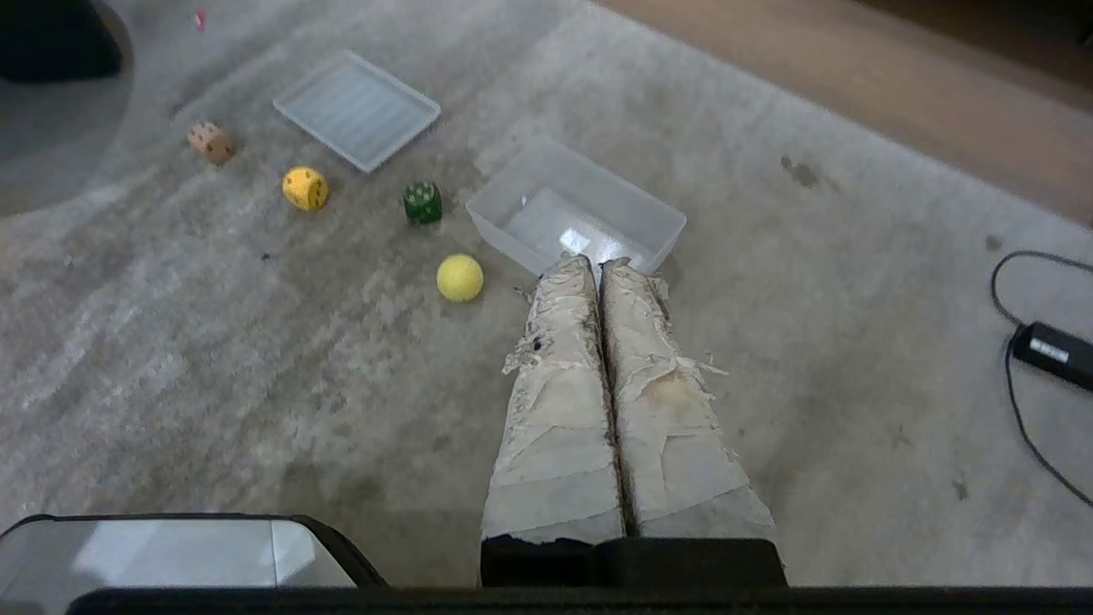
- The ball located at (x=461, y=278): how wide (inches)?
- 2.5 in.
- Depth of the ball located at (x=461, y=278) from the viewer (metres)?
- 0.751 m.
